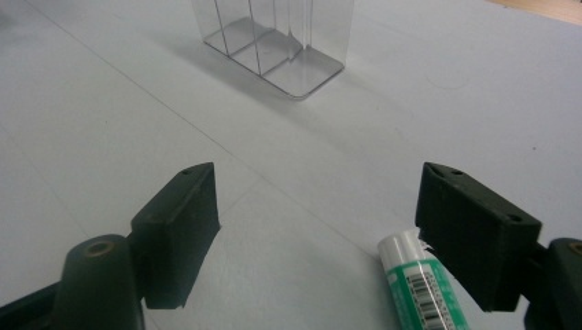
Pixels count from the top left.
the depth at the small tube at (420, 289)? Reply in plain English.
Depth: 12.2 cm.
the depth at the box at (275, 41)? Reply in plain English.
Depth: 21.2 cm.
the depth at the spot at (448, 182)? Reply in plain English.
Depth: 8.3 cm.
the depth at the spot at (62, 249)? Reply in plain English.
Depth: 16.5 cm.
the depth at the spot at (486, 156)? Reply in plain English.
Depth: 19.3 cm.
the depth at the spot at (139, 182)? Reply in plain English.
Depth: 19.0 cm.
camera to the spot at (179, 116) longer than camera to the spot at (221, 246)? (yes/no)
Yes
